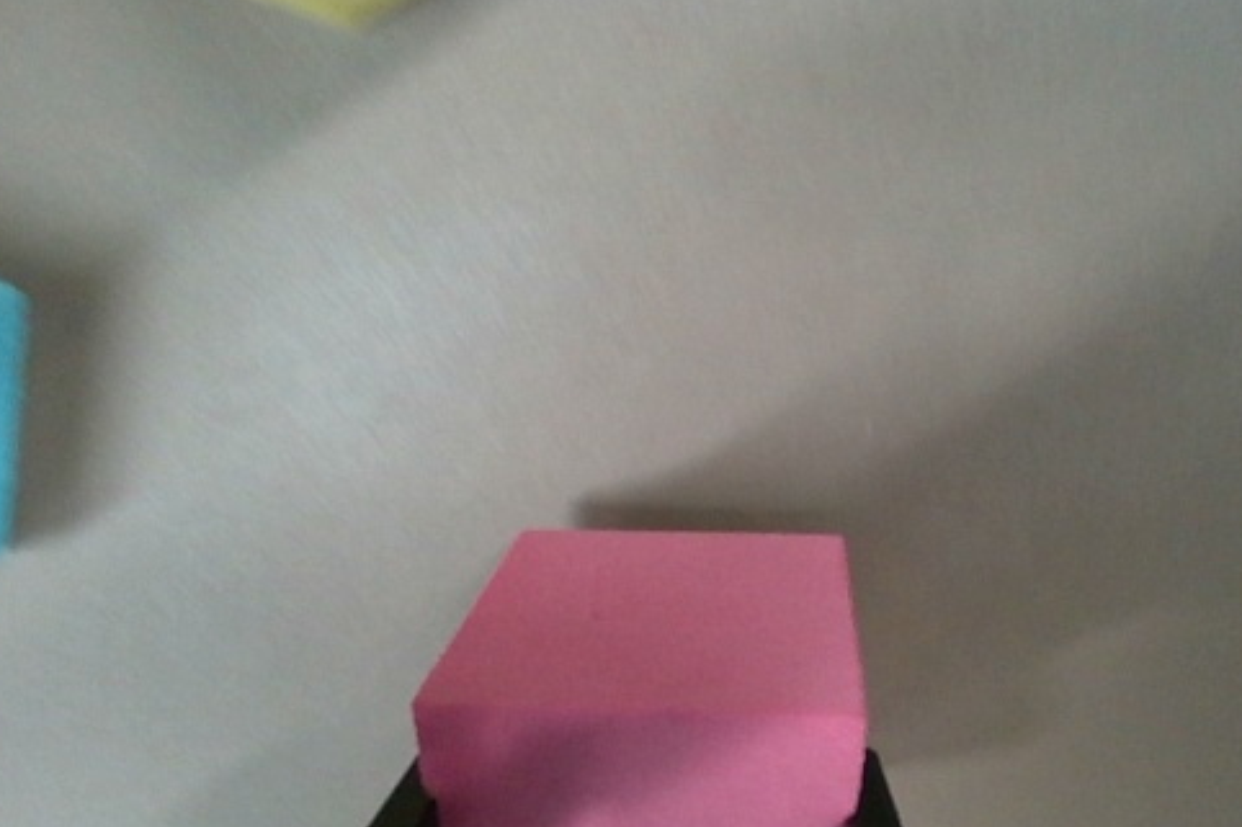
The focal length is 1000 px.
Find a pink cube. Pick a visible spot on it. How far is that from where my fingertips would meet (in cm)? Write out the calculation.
Where the fingertips would meet: at (648, 826), depth ≈ 16.4 cm
Pink cube: at (642, 702), depth ≈ 13.0 cm
Forward = object depth - fingertip depth = 13.0 - 16.4 = -3.4 cm
Right of the fingertips ≈ 0.1 cm
Down from the fingertips ≈ -2.9 cm
Total distance = √(forward² + right² + down²) = √((-3.4)² + 0.1² + (-2.9)²) = 4.5 cm
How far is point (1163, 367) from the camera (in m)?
0.183
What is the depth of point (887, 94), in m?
0.175
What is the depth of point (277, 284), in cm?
19.3
